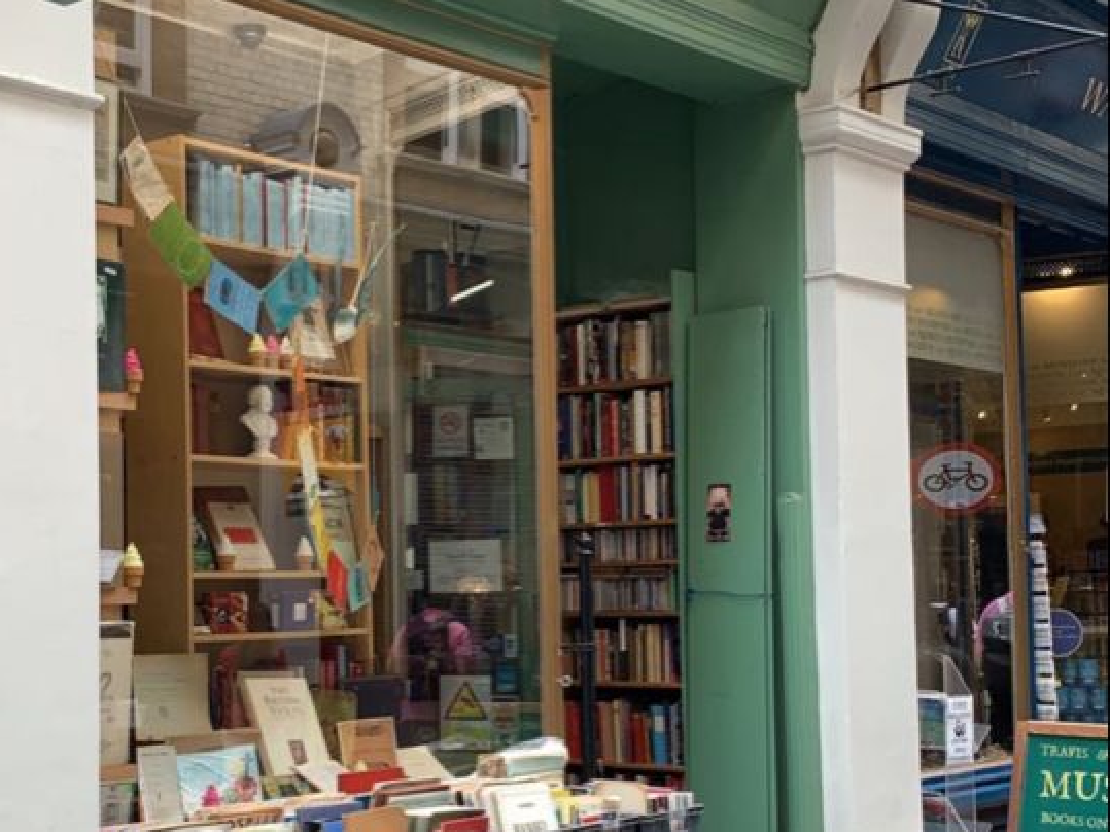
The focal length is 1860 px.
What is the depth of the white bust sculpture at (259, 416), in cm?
639.1
